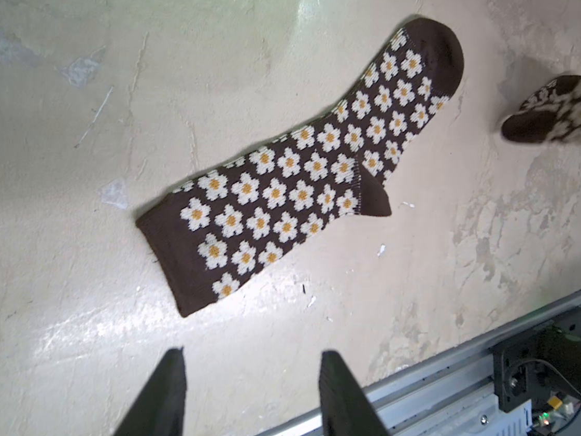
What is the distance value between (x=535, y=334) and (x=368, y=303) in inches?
10.20

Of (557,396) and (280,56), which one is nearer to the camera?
(280,56)

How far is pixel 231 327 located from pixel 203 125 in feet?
0.437

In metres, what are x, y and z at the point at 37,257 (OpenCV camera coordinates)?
(-0.141, 0.020, 0.187)

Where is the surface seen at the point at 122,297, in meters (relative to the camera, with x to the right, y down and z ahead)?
(-0.103, 0.044, 0.213)

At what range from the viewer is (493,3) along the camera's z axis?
0.364 meters

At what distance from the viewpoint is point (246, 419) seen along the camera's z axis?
0.880ft

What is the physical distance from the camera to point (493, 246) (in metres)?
0.404

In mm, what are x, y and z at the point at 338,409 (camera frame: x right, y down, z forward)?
(10, 37, 80)

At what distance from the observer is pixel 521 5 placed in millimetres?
390

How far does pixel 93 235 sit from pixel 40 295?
0.040 m

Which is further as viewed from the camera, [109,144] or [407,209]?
[407,209]

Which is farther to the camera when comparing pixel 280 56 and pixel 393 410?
pixel 393 410

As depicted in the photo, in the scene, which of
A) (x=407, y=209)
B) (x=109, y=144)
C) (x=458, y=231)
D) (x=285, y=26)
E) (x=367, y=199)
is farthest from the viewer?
(x=458, y=231)

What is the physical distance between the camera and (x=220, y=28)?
22.1 centimetres

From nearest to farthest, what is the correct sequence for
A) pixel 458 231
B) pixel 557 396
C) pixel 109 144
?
pixel 109 144, pixel 458 231, pixel 557 396

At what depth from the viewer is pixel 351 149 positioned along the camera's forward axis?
286 millimetres

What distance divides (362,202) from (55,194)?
0.722ft

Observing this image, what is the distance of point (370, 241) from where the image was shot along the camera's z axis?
0.311 m

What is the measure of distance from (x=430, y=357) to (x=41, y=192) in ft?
1.175

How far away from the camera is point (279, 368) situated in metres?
0.278

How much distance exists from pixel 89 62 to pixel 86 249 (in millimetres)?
102

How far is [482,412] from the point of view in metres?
0.416
